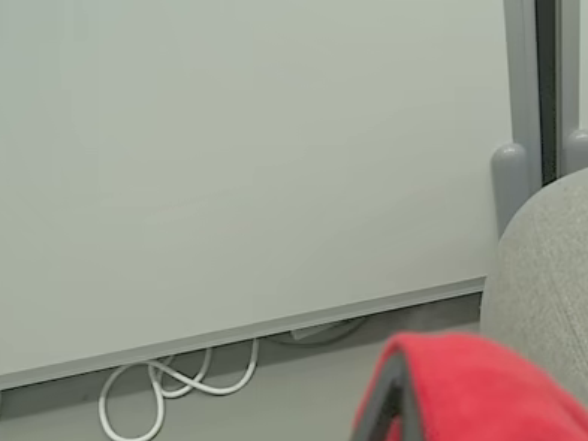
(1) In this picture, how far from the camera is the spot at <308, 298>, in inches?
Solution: About 34.2 inches from the camera.
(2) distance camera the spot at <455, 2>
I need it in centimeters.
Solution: Estimated at 71.3 centimeters.
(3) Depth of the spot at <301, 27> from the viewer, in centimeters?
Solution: About 72.7 centimeters.
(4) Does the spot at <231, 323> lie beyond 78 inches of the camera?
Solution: No
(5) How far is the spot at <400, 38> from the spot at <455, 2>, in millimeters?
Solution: approx 62 millimeters
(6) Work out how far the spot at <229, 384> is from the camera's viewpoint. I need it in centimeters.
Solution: Roughly 91.9 centimeters.
